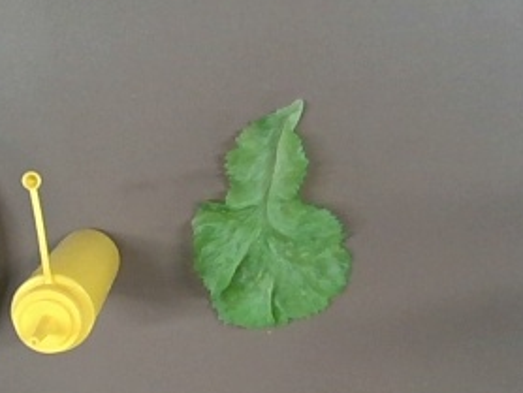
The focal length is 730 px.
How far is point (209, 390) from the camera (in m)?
0.583
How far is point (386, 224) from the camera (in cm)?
55.0
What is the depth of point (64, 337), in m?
0.408
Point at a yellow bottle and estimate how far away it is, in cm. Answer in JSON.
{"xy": [57, 303], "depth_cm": 40.4}
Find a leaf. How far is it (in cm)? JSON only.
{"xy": [271, 256], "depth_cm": 53.6}
